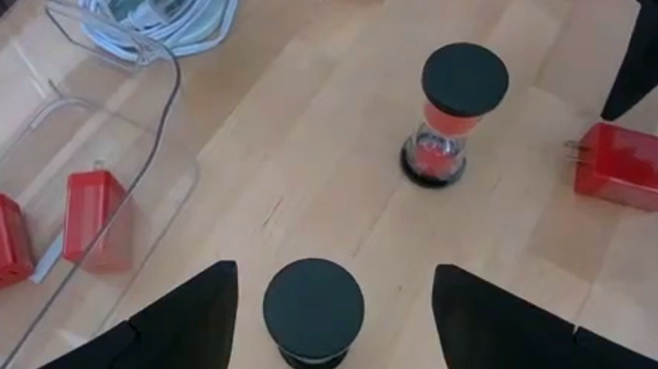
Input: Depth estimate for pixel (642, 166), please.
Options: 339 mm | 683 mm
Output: 339 mm
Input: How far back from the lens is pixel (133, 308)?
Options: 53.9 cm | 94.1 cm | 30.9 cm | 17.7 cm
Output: 30.9 cm
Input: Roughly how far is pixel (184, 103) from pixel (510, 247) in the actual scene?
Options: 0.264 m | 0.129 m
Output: 0.264 m
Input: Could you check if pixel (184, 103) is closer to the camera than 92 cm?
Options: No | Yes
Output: Yes
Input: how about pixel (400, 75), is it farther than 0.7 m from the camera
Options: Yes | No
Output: No
